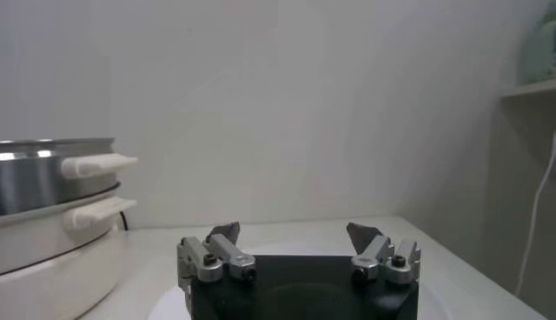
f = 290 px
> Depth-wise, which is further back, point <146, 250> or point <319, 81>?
Point <319, 81>
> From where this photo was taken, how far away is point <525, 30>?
66.9 centimeters
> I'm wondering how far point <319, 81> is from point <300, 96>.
5.7 centimeters
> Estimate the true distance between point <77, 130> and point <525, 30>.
108.9 centimeters
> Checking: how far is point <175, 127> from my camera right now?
67.3 centimeters
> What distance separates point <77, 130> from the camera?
67.2 centimeters
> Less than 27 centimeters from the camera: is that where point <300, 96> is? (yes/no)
No
